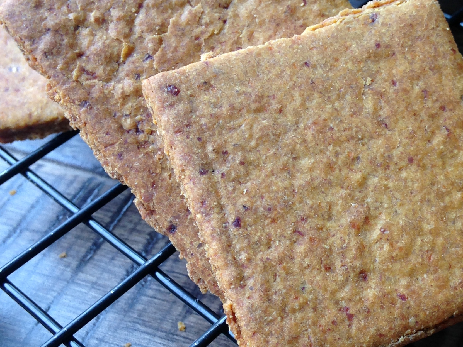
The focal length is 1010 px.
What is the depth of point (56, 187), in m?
0.211
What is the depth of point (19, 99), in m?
0.191
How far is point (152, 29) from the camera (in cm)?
17.8
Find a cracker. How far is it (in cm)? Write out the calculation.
Location: (347, 189)
Edge pixels: (256, 51), (438, 324)
Size in the image = sqrt((438 - 256)^2 + (324 - 51)^2) = 328 px
True size ≈ 5.3 cm
Distance from the camera = focal length * true size / size in the image = 1010 * 5.3 / 328 = 16.3 cm
